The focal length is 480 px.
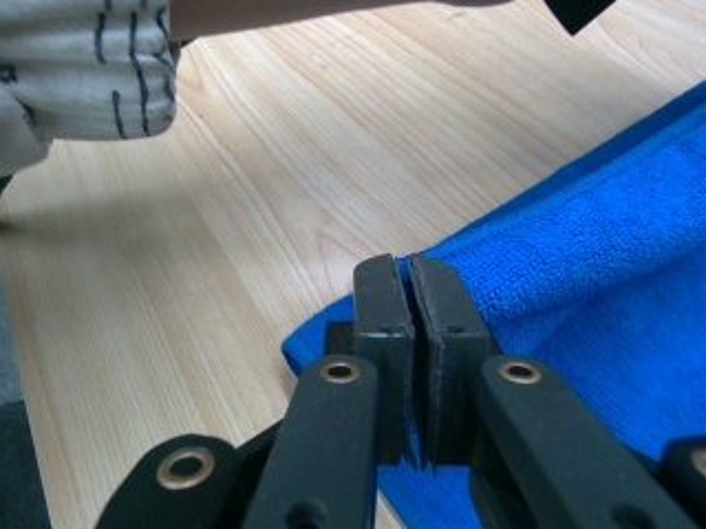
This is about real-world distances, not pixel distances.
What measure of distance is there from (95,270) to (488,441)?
19.9 centimetres

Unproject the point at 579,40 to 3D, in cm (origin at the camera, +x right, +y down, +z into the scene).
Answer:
(13.9, -13.7, 29.0)

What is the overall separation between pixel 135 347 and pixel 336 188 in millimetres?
112

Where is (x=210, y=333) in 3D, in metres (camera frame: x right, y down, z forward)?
(-0.056, 0.027, 0.190)

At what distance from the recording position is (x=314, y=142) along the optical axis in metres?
0.252

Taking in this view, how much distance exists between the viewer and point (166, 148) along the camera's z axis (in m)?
0.259

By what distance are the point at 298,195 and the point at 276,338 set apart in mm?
76

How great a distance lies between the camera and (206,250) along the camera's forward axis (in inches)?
8.47

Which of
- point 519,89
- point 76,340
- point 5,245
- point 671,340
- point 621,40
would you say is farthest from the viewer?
point 621,40

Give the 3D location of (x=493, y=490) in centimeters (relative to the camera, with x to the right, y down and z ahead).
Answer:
(2.0, 3.2, 6.7)

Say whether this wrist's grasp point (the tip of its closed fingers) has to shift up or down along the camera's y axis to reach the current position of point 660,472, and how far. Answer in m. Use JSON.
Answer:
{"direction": "down", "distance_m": 0.018}

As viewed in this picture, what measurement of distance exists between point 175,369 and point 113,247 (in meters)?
0.074

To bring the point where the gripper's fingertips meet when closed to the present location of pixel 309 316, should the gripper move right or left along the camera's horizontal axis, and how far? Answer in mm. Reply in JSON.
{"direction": "left", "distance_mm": 27}

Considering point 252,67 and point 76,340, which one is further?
point 252,67

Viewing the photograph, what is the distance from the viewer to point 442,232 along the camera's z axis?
210 millimetres

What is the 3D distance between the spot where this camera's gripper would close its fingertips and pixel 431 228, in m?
0.105

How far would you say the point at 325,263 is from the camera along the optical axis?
0.205 metres

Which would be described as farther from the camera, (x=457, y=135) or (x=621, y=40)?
(x=621, y=40)

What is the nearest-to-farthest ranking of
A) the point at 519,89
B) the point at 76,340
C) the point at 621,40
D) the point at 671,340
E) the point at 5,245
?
the point at 671,340 < the point at 76,340 < the point at 5,245 < the point at 519,89 < the point at 621,40

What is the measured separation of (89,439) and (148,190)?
123 mm

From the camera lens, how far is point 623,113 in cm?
24.7

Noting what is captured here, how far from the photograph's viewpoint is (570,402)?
0.063 m

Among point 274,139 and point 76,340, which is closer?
point 76,340

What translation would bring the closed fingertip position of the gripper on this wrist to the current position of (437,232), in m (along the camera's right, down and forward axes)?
(0.027, -0.020, 0.097)

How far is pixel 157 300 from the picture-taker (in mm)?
201

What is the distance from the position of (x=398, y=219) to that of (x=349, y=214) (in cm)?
2.2

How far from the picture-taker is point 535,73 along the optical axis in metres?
0.273
